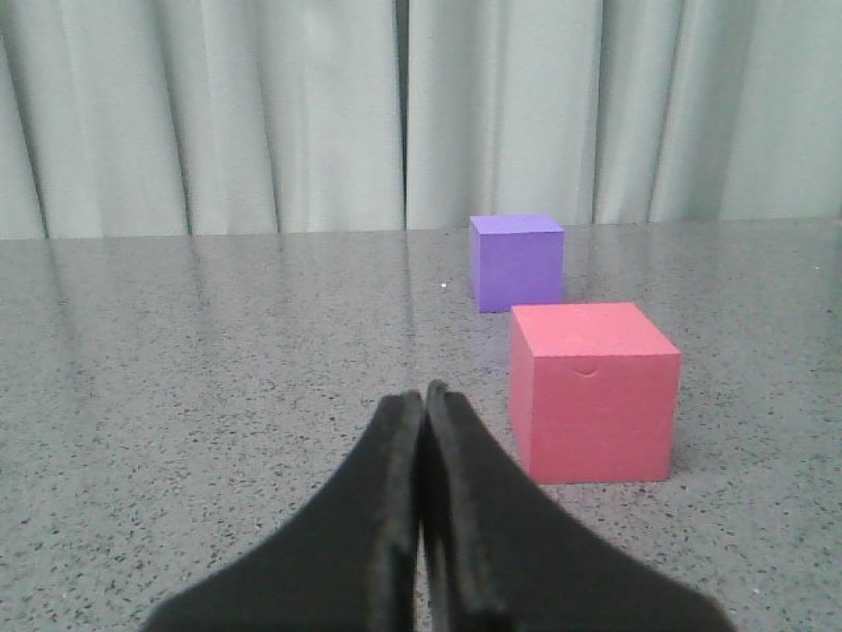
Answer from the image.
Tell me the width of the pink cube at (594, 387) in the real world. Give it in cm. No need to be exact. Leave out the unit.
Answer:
8
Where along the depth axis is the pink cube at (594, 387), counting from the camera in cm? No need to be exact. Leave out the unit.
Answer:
26
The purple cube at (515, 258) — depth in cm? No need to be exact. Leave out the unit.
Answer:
46
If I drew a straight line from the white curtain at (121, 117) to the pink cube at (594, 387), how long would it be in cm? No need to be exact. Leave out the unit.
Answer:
58
